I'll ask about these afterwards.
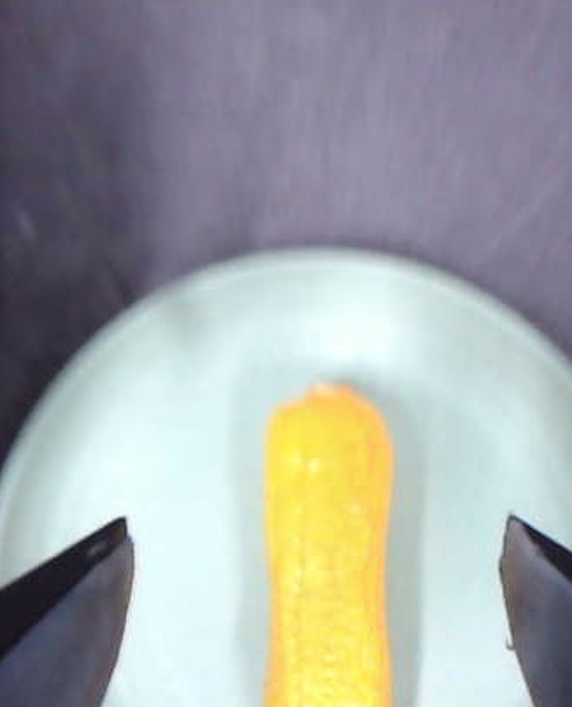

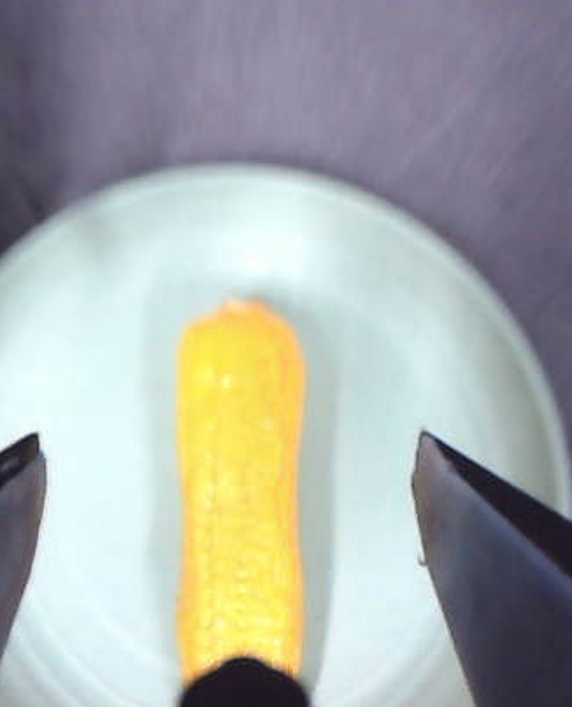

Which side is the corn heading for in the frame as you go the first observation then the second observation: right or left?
left

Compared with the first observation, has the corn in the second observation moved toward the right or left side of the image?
left

